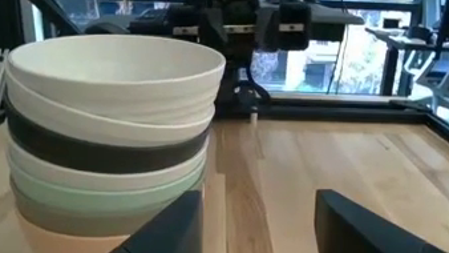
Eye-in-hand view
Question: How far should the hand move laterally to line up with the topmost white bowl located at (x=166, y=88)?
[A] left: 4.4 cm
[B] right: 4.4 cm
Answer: [A]

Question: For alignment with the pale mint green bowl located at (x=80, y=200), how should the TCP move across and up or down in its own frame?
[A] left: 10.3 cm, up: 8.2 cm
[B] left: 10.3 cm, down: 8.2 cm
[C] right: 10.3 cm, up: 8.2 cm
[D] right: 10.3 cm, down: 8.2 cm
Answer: [B]

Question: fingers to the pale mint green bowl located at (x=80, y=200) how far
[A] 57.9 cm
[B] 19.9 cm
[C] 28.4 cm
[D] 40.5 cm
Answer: [B]

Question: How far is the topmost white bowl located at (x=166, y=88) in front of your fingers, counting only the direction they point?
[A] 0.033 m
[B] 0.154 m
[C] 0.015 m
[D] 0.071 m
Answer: [B]

